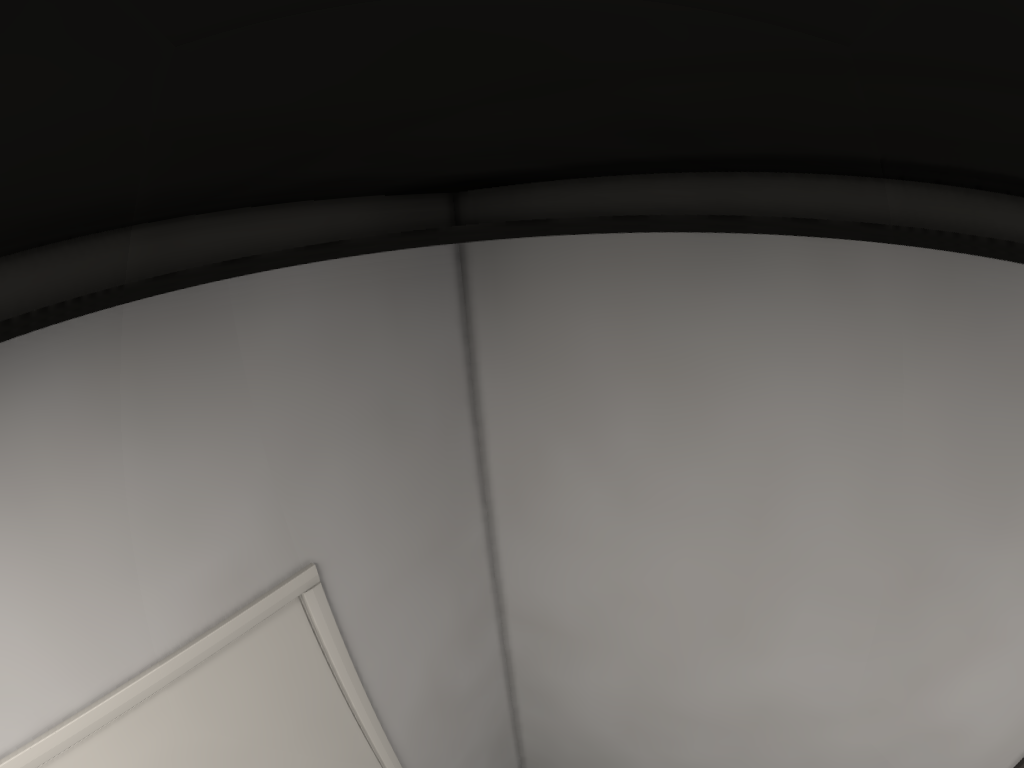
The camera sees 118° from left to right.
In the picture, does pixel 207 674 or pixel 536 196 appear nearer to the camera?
pixel 207 674

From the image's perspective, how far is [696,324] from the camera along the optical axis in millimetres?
1023

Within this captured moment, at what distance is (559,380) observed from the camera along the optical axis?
1.260 metres

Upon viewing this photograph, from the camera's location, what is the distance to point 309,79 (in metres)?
0.233

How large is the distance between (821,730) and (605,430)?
125.8cm

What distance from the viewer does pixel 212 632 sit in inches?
29.82

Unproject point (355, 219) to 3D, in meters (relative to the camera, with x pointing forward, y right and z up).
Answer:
(1.110, -0.375, 0.394)

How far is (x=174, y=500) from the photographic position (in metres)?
0.711

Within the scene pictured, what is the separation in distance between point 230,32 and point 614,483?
4.100 ft

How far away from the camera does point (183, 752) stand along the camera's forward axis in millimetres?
675

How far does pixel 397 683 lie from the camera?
1.252 metres

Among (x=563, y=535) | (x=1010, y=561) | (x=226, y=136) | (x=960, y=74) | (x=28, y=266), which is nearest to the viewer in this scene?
(x=960, y=74)

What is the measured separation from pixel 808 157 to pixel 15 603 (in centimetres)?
143.9

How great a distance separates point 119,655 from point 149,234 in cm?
75.7

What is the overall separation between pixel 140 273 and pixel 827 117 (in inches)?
39.97

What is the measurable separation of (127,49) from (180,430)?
750mm

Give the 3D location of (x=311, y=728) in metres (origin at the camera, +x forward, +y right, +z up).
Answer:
(0.980, -0.507, -0.872)

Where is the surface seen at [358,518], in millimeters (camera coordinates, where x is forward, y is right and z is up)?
(1097, -358, -314)

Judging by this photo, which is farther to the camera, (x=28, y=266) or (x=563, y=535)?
(x=563, y=535)

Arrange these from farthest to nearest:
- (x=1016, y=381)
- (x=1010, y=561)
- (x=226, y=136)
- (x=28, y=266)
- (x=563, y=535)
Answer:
(x=563, y=535)
(x=1010, y=561)
(x=1016, y=381)
(x=28, y=266)
(x=226, y=136)

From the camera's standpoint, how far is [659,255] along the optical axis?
1.019m

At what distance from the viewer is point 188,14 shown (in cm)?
12.0

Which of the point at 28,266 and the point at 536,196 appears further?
the point at 536,196
